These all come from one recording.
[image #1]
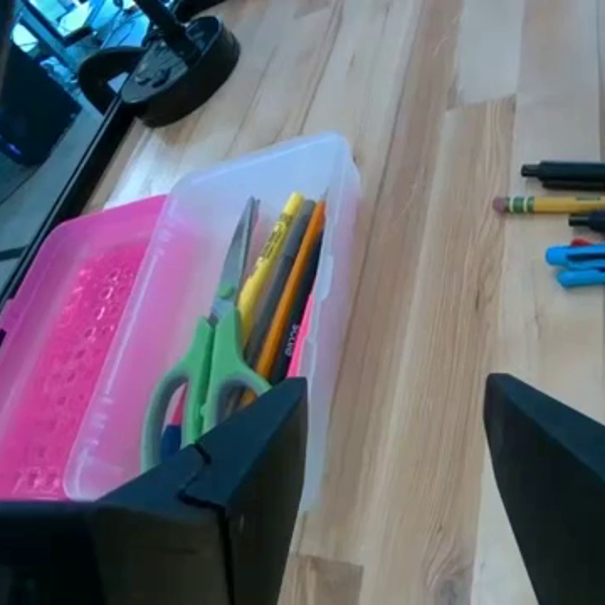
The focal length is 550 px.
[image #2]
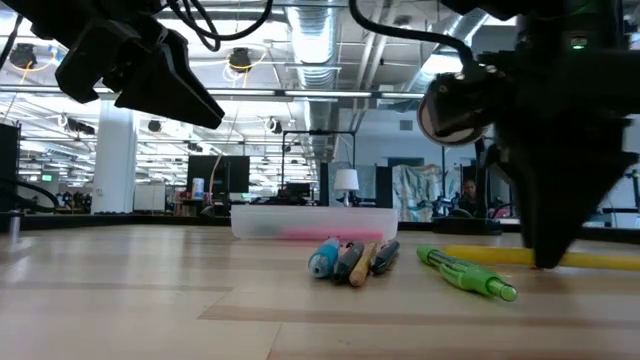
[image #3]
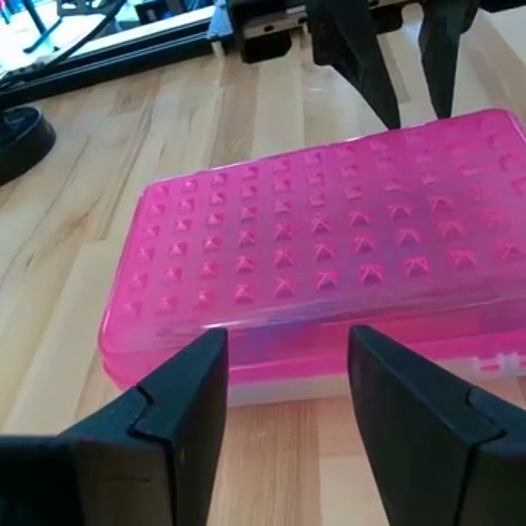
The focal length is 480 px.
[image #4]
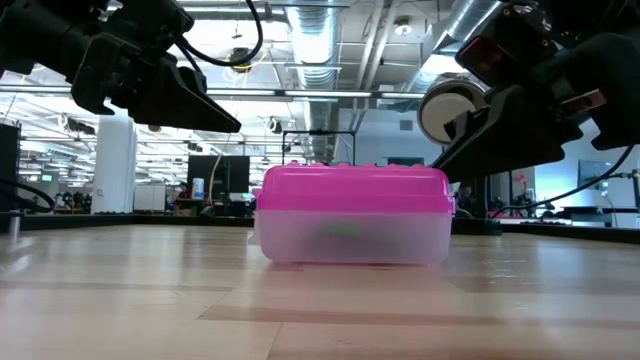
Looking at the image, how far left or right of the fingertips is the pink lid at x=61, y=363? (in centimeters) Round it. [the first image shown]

21 centimetres to the left

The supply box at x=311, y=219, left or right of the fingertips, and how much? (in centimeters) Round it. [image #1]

3 centimetres to the left

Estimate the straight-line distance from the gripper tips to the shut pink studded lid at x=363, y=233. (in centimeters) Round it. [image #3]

10 centimetres

